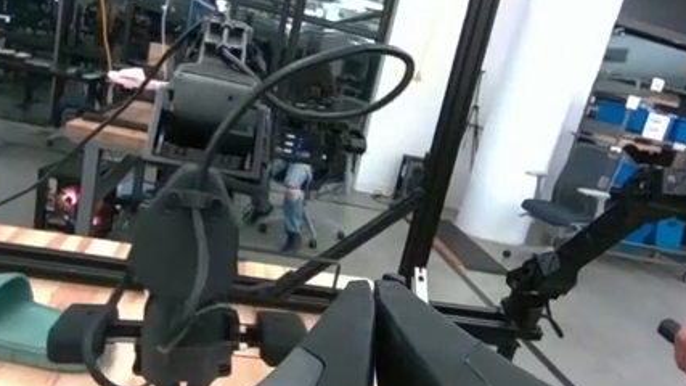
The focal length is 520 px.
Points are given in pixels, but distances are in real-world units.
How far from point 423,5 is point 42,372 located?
4.930 meters

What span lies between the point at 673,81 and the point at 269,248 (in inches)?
172.59

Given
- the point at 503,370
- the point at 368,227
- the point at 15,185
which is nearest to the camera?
the point at 503,370

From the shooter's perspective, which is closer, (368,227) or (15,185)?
(368,227)

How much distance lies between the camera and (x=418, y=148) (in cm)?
525.4

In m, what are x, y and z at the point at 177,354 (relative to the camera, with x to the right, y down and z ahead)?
(-0.104, 0.101, 0.319)

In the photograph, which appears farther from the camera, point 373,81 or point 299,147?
point 373,81

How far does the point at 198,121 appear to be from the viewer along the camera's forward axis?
1.142 ft

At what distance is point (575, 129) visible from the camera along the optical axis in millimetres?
4853

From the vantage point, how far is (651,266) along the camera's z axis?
532.1 cm

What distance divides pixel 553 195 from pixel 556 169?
0.898 ft

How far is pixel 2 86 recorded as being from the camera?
424.5cm

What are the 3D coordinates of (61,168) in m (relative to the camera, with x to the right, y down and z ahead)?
(-1.370, -0.121, 2.474)

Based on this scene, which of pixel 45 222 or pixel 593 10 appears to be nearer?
pixel 45 222

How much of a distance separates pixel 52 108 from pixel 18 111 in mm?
302

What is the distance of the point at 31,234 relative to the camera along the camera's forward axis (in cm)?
88.5

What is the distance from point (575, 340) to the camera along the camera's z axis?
3157mm

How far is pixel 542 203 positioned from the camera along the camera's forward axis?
14.874 feet

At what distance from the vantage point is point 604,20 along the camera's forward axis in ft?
14.897

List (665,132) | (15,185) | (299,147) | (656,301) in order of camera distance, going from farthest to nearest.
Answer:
(665,132) > (656,301) > (15,185) > (299,147)

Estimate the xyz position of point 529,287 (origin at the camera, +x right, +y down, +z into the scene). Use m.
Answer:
(0.330, 0.168, 0.934)

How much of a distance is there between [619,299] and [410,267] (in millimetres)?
3915

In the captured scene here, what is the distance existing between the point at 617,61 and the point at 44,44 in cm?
512.6
